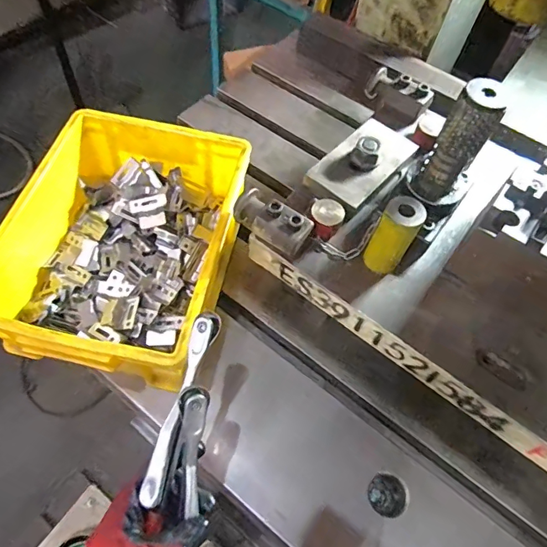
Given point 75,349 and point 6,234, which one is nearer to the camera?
point 75,349

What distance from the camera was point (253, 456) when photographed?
0.546 meters

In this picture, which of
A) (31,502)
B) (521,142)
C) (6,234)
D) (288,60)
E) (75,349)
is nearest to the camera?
(75,349)

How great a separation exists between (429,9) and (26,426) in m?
1.717

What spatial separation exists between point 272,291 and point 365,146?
23.1 centimetres

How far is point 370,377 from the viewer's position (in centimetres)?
61.7

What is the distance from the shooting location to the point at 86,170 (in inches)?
25.97

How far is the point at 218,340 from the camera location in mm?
591

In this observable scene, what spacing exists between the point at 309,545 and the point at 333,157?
1.532 feet

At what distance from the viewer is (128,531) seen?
38.2cm

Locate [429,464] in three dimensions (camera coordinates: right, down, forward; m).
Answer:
(0.197, 0.241, 0.574)

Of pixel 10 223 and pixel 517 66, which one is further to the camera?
pixel 517 66

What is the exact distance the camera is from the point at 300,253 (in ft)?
1.756

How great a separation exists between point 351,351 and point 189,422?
0.299m

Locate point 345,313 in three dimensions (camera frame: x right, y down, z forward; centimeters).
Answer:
(8.4, 4.6, 52.2)

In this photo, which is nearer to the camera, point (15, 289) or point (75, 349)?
point (75, 349)

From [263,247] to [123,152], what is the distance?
0.304 metres

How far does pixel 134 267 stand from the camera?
619mm

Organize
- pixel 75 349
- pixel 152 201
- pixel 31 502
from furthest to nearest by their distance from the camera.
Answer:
pixel 31 502
pixel 152 201
pixel 75 349

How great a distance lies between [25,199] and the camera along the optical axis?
0.543 meters

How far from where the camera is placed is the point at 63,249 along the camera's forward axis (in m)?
0.626

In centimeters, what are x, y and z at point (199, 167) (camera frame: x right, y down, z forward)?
(-11.1, -16.0, 65.9)

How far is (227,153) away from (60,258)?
0.281 meters
